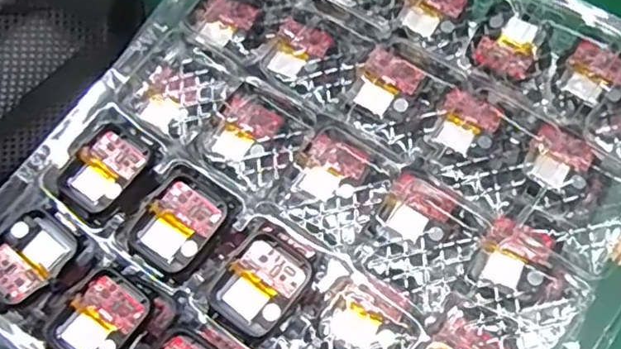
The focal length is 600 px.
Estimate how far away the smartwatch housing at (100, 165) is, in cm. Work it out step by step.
Edge pixels: (129, 137), (73, 204)
True span ≈ 4.3 cm
Apparent span = sqrt((129 - 73)^2 + (204 - 137)^2) = 87 px
Distance = focal length * true span / apparent span = 600 * 4.3 / 87 = 29.7 cm
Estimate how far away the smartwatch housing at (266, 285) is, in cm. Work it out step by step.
Edge pixels: (290, 240), (229, 327)
True span ≈ 4.8 cm
Apparent span = sqrt((290 - 229)^2 + (327 - 240)^2) = 106 px
Distance = focal length * true span / apparent span = 600 * 4.8 / 106 = 27.2 cm
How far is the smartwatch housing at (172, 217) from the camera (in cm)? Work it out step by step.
Edge pixels: (204, 181), (147, 261)
True span ≈ 4.7 cm
Apparent span = sqrt((204 - 147)^2 + (261 - 181)^2) = 98 px
Distance = focal length * true span / apparent span = 600 * 4.7 / 98 = 28.8 cm
